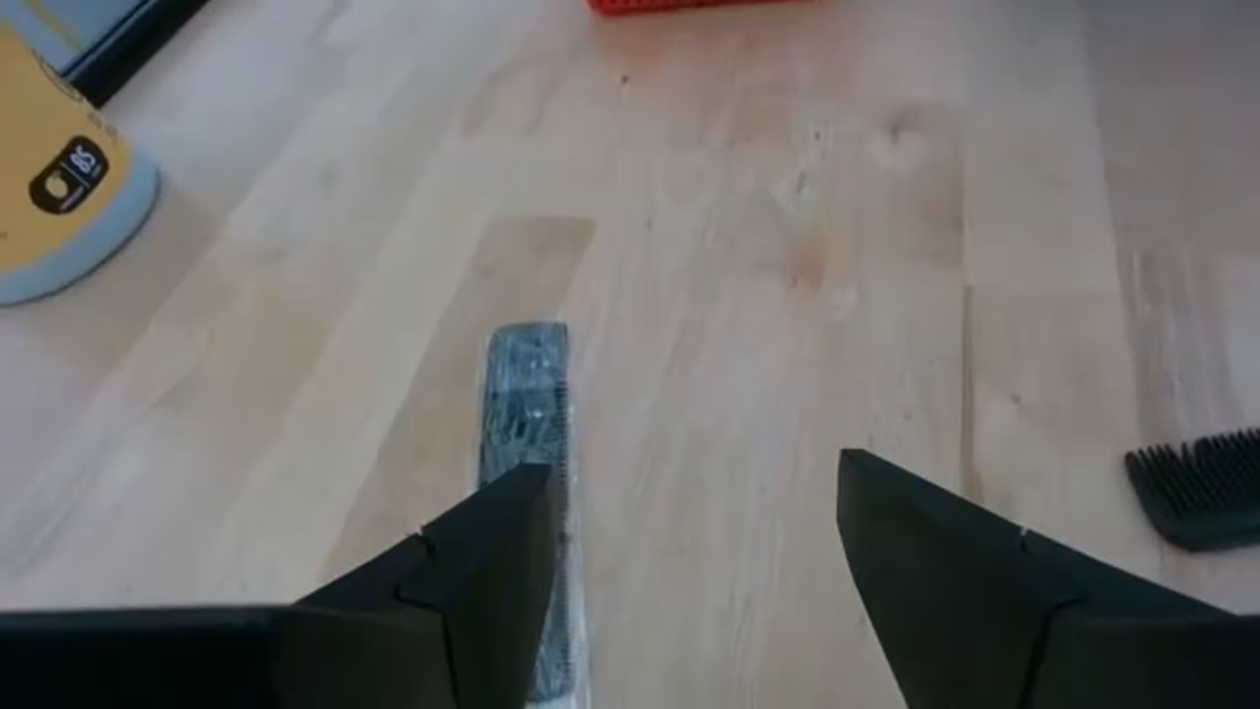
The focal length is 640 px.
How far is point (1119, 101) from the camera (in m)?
0.247
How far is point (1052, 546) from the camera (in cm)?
7.1
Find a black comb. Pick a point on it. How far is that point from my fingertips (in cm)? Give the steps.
Where the fingertips would meet: at (694, 473), depth ≈ 11.0 cm
Black comb: at (1196, 479), depth ≈ 17.0 cm
Forward = object depth − fingertip depth = 17.0 − 11.0 = 6.0 cm
Right of the fingertips ≈ 14.1 cm
Down from the fingertips ≈ 1.3 cm
Straight-line distance = √(forward² + right² + down²) = √(6.0² + 14.1² + 1.3²) = 15.4 cm
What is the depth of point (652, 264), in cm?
24.5
